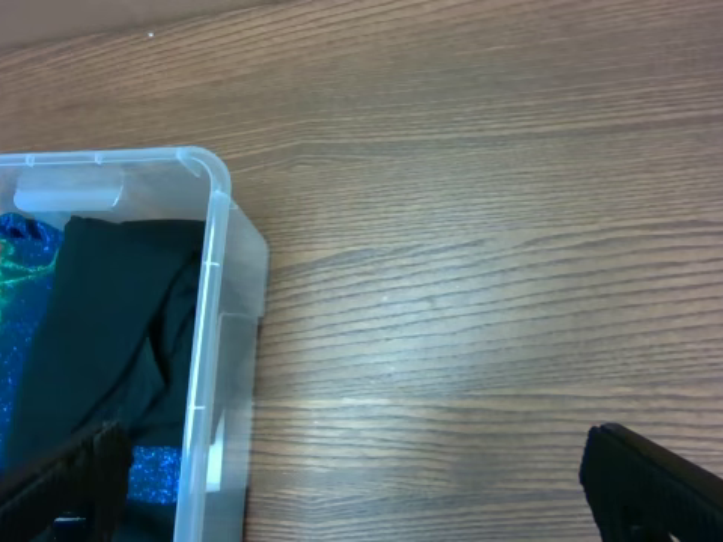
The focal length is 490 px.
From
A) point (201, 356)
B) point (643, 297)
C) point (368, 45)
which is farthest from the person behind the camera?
point (368, 45)

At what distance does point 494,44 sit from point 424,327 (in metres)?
0.258

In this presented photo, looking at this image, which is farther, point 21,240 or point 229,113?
point 229,113

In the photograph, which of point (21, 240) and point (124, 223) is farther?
point (21, 240)

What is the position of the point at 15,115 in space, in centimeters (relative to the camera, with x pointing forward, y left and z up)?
(49.3, 35.6, 16.0)

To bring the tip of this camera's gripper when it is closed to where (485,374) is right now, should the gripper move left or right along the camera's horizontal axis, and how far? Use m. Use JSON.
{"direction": "right", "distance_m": 0.097}

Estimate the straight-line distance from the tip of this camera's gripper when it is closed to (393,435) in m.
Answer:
0.298

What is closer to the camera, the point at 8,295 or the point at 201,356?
the point at 201,356

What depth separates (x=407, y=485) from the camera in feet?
1.210

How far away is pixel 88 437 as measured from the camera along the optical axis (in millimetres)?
82

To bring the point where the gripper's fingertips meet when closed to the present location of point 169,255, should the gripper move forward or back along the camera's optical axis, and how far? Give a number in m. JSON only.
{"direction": "forward", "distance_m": 0.241}

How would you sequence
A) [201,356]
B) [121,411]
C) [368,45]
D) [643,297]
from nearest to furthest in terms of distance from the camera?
[201,356]
[121,411]
[643,297]
[368,45]

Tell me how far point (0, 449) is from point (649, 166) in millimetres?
559

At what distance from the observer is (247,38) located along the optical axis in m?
0.469

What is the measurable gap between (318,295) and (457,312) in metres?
0.114

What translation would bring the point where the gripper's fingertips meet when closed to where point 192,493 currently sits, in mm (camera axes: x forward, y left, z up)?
(163, 89, -84)

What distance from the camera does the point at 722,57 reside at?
399 millimetres

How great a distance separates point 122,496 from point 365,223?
335 millimetres

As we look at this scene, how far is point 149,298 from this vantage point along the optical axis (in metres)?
0.331

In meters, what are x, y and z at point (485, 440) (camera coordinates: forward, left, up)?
(0.367, -0.093, -0.127)

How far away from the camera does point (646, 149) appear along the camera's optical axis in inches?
15.45

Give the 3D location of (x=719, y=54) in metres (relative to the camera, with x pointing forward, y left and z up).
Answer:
(0.399, -0.293, 0.177)

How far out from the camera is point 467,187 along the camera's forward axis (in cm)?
40.8

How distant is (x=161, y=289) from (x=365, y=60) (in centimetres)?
27.3

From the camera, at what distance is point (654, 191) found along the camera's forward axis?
1.263ft

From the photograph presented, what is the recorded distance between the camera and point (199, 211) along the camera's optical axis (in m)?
0.352

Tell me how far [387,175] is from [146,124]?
242 mm
